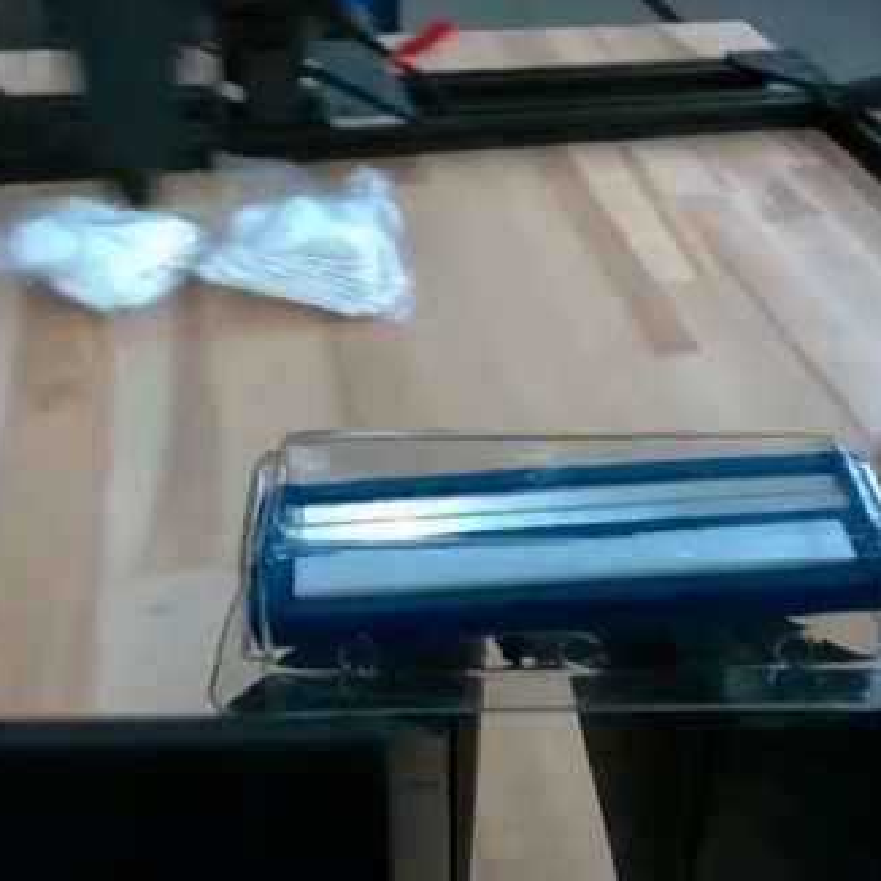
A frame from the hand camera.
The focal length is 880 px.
Prompt: How far away is the blue razor at pixel (574, 552) from the hand's fingertips? (Unit: inches)
Response: Approx. 2.3 in.

